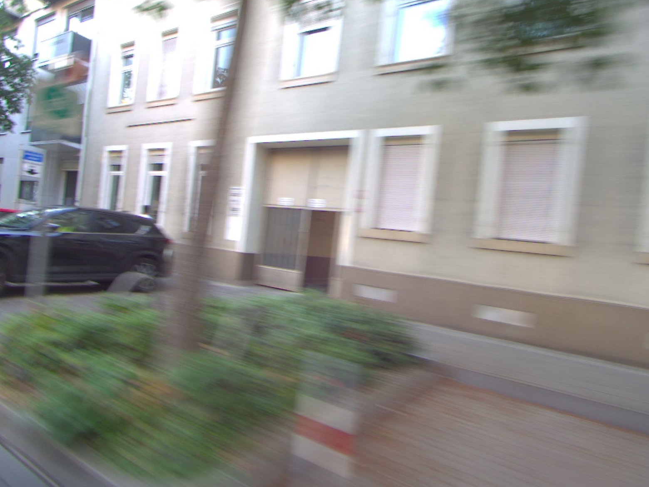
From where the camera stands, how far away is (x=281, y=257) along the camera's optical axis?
11111 millimetres

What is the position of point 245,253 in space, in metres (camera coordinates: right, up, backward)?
(-2.11, -0.26, -11.07)

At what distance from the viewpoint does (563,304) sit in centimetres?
666

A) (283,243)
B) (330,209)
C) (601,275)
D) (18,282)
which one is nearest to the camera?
(601,275)

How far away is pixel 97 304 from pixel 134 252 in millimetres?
1539

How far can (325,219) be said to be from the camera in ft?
46.0

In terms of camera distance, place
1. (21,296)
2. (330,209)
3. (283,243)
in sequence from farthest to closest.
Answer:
(283,243)
(330,209)
(21,296)

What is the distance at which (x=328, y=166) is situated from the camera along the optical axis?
10.4m

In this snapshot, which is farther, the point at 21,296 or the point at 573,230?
the point at 21,296

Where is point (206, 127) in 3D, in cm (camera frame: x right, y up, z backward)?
(-88, 83, -312)

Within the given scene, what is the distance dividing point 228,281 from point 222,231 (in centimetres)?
822

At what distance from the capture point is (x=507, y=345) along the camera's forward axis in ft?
22.1

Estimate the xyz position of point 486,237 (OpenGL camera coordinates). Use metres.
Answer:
(3.01, 0.11, -7.49)

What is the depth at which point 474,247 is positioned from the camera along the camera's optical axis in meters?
7.57

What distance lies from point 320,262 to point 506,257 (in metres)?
7.57

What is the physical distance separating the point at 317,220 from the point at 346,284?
4943 mm

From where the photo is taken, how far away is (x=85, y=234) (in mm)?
7987

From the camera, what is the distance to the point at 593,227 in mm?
6543

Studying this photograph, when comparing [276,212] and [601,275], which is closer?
[601,275]

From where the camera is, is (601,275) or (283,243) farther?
(283,243)

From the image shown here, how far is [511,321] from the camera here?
7.12 meters

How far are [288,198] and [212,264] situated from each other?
26.1 feet

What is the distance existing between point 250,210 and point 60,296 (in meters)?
4.74
